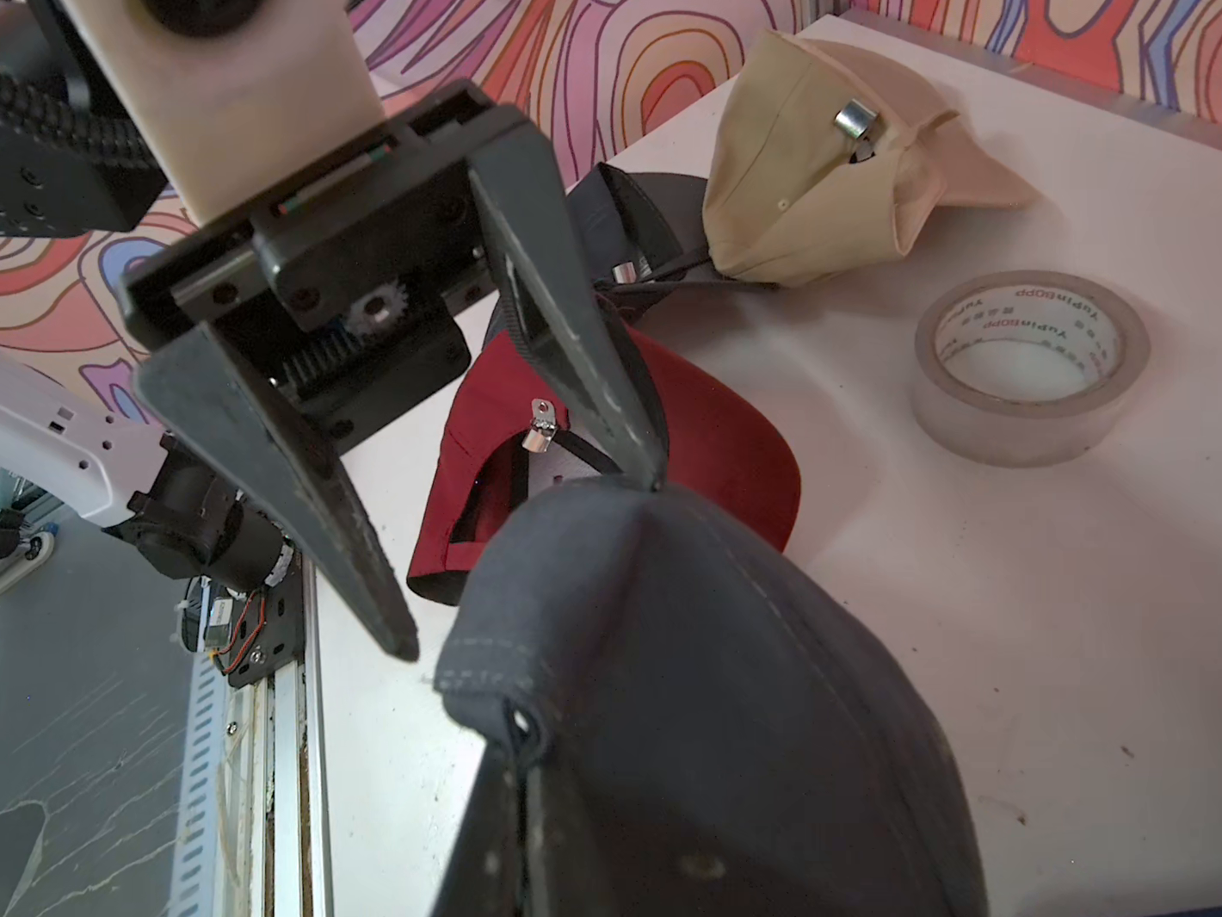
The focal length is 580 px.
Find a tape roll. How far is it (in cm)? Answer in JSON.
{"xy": [1030, 342], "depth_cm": 35.9}
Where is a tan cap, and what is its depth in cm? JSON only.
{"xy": [811, 213], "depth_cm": 37.6}
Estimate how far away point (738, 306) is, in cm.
47.3
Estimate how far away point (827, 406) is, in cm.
39.6
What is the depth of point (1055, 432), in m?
0.304
